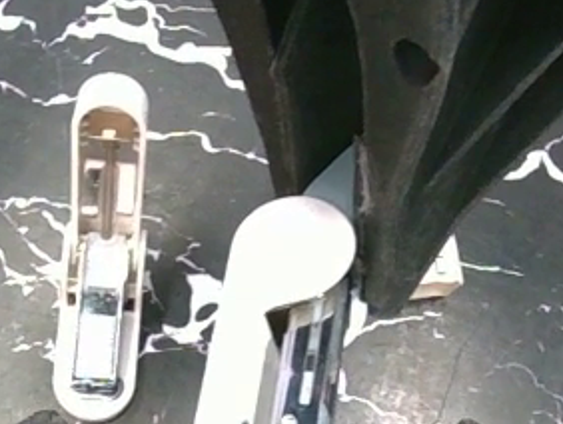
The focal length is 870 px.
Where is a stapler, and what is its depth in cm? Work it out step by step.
Location: (104, 251)
Opposite edges: (92, 421), (115, 74)
Size in the image = sqrt((115 - 92)**2 + (421 - 74)**2) = 348 px
True size ~ 11.3 cm
Distance = focal length * true size / size in the image = 870 * 11.3 / 348 = 28.2 cm
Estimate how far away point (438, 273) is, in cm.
31.1
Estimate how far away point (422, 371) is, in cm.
32.2
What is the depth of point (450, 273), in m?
0.31
